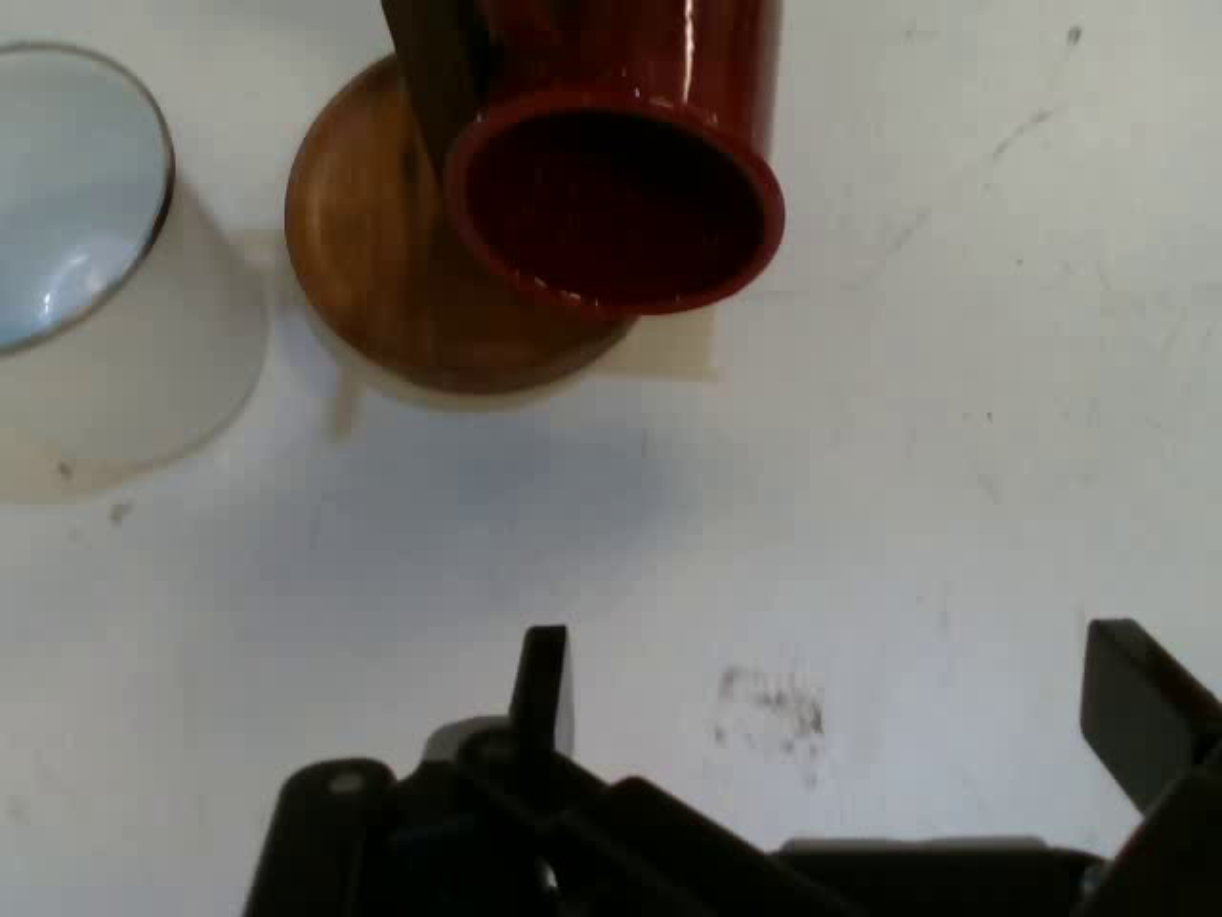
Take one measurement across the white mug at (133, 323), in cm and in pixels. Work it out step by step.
True size ≈ 13.4 cm
Edge pixels: (133, 77), (133, 465)
Size in the image = 465 - 77 = 388 px
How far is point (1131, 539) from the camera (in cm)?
38.2
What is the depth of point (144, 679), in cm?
39.0
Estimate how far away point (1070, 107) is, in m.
0.441
